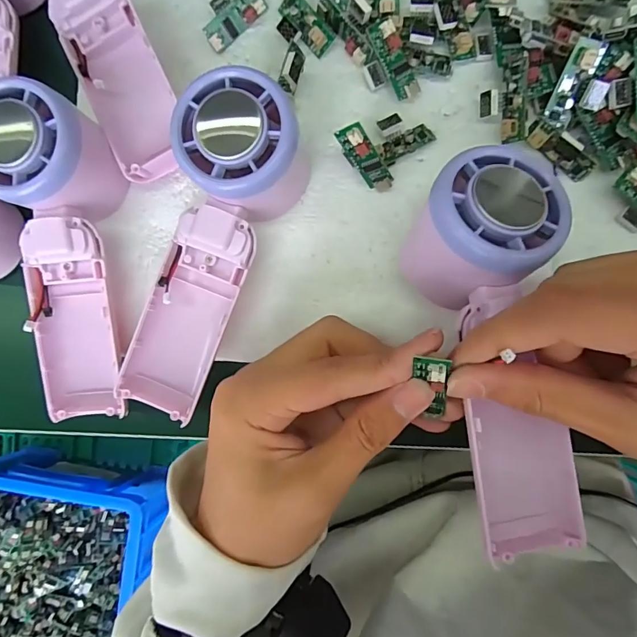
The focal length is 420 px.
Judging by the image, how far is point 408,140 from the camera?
22.3cm

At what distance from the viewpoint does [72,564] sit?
51.0 cm

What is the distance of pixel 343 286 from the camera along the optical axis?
23.3cm

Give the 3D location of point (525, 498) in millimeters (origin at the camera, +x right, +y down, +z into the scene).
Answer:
(88, 77, 179)

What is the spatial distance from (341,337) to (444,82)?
154 mm

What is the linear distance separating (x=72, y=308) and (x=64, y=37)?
0.14 meters

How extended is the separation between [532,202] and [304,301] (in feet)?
0.40

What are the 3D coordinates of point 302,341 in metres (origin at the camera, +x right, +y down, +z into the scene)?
(-0.008, 0.011, 0.195)

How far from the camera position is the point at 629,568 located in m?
0.29

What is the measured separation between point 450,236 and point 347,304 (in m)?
0.08

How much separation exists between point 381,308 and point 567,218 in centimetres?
9.8

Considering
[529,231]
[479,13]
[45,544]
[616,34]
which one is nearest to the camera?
[529,231]

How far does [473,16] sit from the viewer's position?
8.77 inches

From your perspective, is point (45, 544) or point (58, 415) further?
point (45, 544)

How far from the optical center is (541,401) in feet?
0.49

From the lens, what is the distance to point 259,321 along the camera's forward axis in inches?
9.25

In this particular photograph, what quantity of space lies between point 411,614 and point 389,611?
0.01 meters

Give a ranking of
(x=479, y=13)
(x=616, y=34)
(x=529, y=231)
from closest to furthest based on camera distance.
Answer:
(x=529, y=231) < (x=616, y=34) < (x=479, y=13)

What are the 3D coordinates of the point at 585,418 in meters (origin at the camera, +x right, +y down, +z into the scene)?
(0.092, 0.034, 0.144)

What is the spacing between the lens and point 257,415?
17.0 centimetres

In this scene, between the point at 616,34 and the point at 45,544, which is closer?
the point at 616,34

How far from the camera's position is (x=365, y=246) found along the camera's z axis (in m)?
0.23

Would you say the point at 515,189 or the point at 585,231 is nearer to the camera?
the point at 515,189
